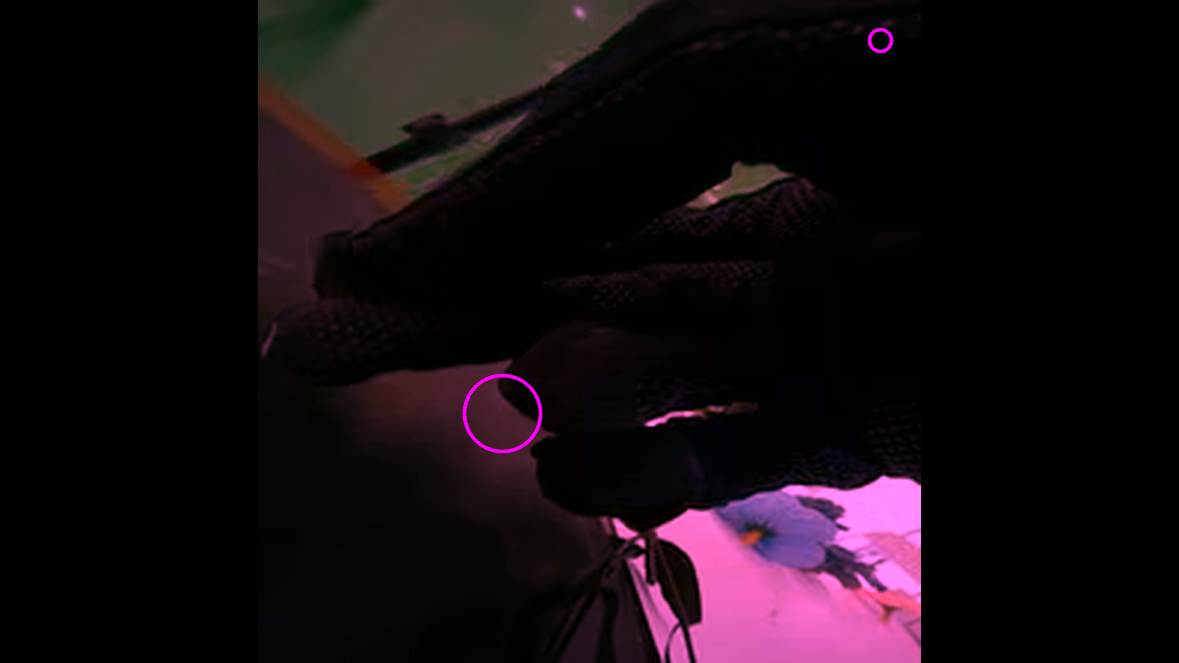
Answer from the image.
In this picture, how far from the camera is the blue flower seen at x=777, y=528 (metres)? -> Its depth is about 0.21 meters.
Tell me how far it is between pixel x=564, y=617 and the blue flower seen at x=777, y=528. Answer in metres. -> Looks like 0.15 meters.
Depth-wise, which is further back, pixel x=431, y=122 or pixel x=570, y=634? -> Farther: pixel x=431, y=122
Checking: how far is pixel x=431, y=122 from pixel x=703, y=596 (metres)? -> Close to 0.45 meters.
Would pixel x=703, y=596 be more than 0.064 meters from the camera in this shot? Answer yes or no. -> Yes.
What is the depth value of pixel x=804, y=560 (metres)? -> I'd estimate 0.20 meters.
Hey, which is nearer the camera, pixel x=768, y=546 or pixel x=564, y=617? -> Pixel x=564, y=617, I think.
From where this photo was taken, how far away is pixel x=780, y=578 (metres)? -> 0.19 meters from the camera.
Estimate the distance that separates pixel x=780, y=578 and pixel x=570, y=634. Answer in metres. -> Looks like 0.14 meters.
